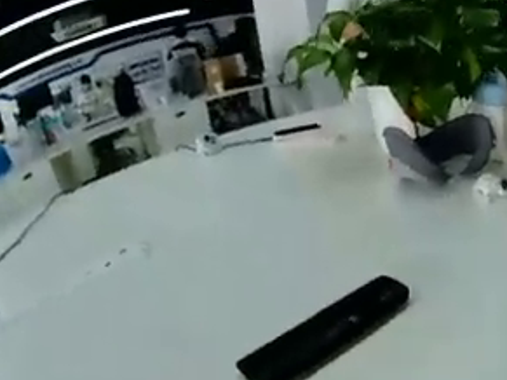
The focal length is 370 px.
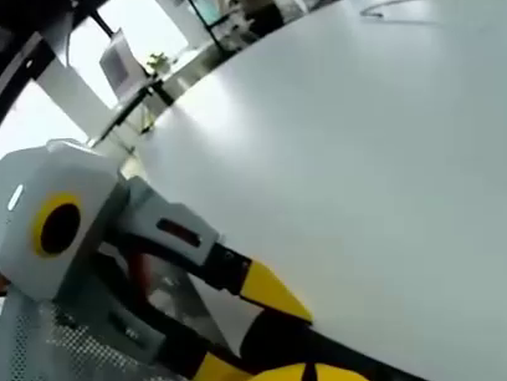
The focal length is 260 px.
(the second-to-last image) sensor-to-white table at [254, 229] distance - 19 inches
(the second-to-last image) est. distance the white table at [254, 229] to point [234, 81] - 100 inches
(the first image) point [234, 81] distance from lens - 111 inches
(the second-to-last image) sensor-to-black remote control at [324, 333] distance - 10 inches
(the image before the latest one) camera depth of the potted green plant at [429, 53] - 18 inches
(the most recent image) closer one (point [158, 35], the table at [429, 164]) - the table at [429, 164]
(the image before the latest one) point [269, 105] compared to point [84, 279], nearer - point [84, 279]
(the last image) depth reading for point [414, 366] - 4 inches
